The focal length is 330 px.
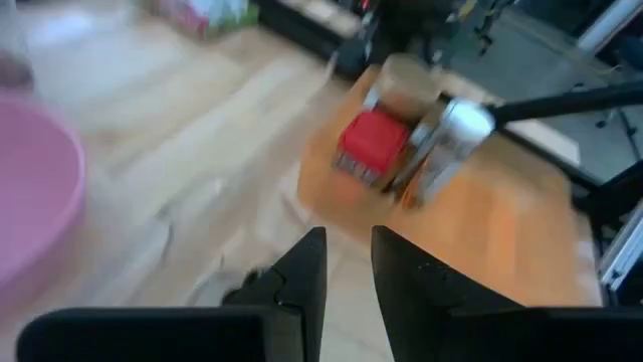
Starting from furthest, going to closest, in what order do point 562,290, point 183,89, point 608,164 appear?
point 608,164 > point 183,89 > point 562,290

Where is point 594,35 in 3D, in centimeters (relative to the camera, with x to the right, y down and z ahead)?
(300.1, -164.5, 356.9)

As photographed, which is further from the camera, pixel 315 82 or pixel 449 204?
pixel 315 82

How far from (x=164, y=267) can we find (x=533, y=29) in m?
4.869

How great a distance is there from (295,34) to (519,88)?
2979 millimetres

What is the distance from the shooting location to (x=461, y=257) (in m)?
0.331

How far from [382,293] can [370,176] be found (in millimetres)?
178

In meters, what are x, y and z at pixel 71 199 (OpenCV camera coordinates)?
(-0.134, 0.008, 0.172)

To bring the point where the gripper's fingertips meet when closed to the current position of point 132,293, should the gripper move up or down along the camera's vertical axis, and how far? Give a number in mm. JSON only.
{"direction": "down", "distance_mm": 56}

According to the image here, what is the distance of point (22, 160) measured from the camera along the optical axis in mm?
214

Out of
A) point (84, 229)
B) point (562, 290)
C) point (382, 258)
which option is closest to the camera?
point (382, 258)

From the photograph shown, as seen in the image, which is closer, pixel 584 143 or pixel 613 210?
pixel 613 210

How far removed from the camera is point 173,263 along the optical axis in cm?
24.2

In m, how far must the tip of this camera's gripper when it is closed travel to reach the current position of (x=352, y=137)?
0.166

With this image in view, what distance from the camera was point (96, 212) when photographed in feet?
0.813

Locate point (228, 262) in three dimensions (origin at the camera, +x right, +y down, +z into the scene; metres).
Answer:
(-0.075, 0.062, 0.256)

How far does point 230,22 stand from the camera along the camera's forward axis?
0.444 metres

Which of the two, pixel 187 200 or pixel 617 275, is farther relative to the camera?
pixel 617 275

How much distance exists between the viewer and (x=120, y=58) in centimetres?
36.0

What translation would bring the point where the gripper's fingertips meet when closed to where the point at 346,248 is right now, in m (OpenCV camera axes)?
(0.010, 0.040, 0.187)

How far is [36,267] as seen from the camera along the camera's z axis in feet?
0.546

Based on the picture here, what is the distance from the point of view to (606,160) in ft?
7.857

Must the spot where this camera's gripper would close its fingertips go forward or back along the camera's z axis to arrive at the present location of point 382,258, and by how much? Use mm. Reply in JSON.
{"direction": "back", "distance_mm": 19}

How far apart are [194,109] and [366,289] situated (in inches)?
9.98

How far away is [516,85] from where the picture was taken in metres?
2.833

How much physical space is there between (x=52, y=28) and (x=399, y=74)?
380 mm

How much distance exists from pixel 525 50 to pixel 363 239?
415.2 centimetres
